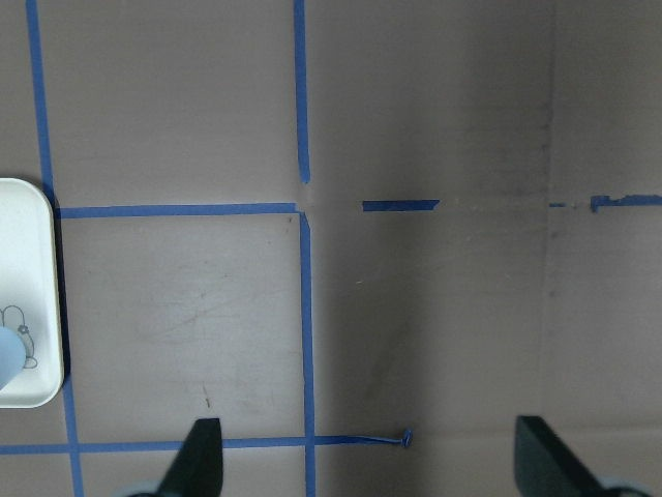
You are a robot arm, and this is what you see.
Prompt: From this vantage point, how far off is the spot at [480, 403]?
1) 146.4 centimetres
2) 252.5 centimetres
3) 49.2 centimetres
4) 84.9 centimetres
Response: 3

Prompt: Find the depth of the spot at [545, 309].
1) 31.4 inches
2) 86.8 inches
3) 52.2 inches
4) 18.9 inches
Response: 4

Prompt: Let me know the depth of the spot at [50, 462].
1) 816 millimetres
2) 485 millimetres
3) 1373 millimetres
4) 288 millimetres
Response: 2

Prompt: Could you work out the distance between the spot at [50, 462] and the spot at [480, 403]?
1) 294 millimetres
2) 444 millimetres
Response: 2

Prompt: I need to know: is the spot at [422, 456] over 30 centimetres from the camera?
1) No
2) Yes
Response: 2

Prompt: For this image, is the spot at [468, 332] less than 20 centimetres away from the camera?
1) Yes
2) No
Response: 2

